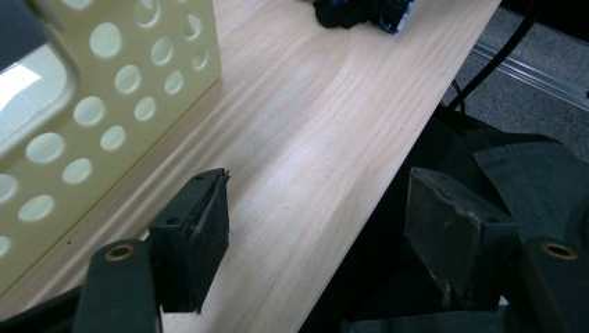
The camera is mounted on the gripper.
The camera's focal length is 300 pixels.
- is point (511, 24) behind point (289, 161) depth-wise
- Yep.
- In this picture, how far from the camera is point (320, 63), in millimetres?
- About 154 millimetres.
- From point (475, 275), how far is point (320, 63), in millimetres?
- Around 120 millimetres, point to point.
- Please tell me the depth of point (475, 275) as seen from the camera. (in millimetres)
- The camera is 67 millimetres from point (475, 275).
